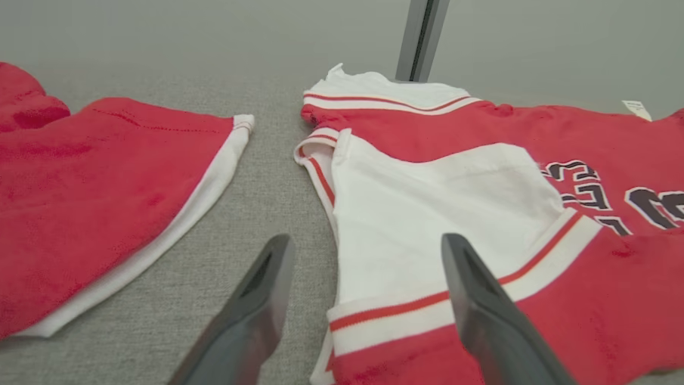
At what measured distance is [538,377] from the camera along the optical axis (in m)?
0.059

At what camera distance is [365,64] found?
0.687 meters

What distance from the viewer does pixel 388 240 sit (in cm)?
16.8

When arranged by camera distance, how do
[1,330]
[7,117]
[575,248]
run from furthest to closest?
[7,117] > [575,248] > [1,330]

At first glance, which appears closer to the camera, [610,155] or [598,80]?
[610,155]

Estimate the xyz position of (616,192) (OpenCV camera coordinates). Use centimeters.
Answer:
(18.3, -0.1, 22.9)

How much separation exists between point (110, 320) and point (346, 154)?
0.131m

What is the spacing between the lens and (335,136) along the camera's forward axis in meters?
0.224

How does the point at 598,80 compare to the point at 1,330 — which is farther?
the point at 598,80

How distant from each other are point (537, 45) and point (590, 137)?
0.481 metres

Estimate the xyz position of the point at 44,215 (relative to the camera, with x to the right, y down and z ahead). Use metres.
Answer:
(-0.114, 0.009, 0.150)

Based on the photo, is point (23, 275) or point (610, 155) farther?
point (610, 155)

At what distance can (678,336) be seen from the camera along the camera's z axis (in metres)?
0.145

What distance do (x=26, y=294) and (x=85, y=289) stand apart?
0.69 inches

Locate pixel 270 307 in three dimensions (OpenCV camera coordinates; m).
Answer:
(-0.016, 0.026, 0.083)

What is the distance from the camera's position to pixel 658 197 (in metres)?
0.231

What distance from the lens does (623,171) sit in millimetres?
252

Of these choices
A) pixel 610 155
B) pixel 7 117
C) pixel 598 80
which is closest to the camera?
pixel 7 117

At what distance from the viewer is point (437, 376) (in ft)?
0.400

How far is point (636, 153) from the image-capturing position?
0.924ft

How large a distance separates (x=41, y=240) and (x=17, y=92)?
5.95 inches

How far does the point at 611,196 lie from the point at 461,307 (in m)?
0.205

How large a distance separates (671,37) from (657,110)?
162 millimetres
